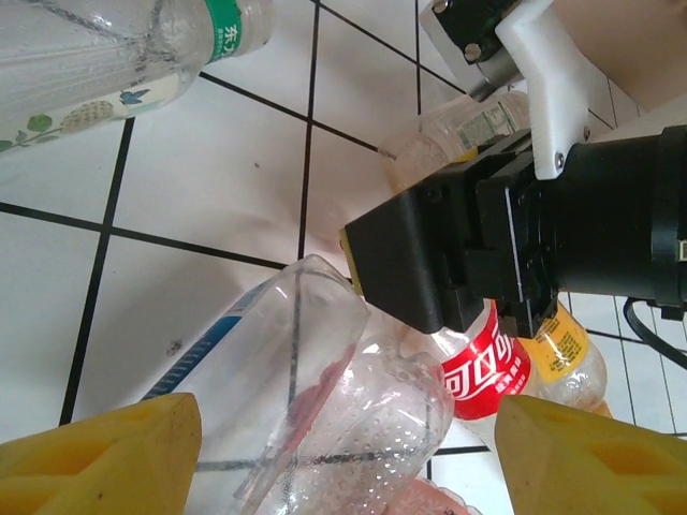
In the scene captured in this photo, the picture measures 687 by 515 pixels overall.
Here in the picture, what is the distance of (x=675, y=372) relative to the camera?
0.522 m

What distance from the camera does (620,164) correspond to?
0.444 feet

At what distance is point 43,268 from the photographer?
0.171m

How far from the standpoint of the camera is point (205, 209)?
21.8cm

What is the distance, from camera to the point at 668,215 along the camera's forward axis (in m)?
0.123

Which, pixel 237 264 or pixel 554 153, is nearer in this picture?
pixel 554 153

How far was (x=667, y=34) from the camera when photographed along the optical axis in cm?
60.4

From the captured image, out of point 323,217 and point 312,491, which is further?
point 323,217

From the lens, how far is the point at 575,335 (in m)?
0.281

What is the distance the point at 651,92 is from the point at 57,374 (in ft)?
2.948

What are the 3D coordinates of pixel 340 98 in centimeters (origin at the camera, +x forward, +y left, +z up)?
(29.3, 0.0, 11.2)

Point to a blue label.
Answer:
[208,342]

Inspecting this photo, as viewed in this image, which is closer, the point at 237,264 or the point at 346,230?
the point at 346,230

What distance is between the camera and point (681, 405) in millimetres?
508

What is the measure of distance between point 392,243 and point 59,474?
12.5 centimetres

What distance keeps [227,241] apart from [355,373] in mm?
105

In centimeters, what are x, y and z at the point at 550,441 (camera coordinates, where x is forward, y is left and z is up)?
(7.0, -3.5, -3.0)

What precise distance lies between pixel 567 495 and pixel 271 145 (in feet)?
0.741
